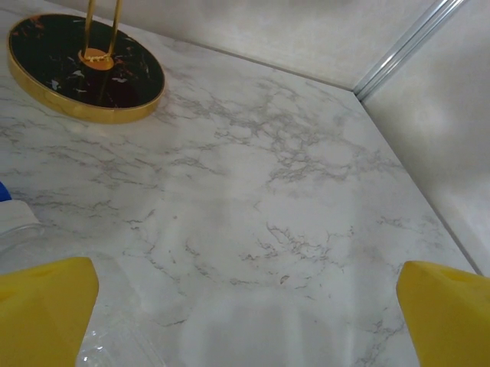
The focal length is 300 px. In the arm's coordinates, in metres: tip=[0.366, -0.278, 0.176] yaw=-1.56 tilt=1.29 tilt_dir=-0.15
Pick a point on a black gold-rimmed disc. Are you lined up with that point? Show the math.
Black gold-rimmed disc: pixel (84, 69)
Where the gripper would land, going straight down: (130, 362)
Offset right in the image ~ -0.120 m
Offset up in the image ~ 0.249 m
Image right, in the arm's axes = (cos(yaw), sin(yaw)) = (cos(-1.56), sin(-1.56)) = (0.011, -1.000)
Image up, in the arm's axes = (-sin(yaw), cos(yaw)) = (1.000, 0.011)
Move = offset right * image right + offset up * image up = -0.120 * (0.011, -1.000) + 0.249 * (1.000, 0.011) = (0.248, 0.123) m
Goal = tip + move = (0.366, -0.278) + (0.248, 0.123) = (0.614, -0.155) m
Length of the move = sqrt(0.248**2 + 0.123**2) = 0.277 m
Lined up (within 0.02 m)? 0.277 >= 0.02, so no
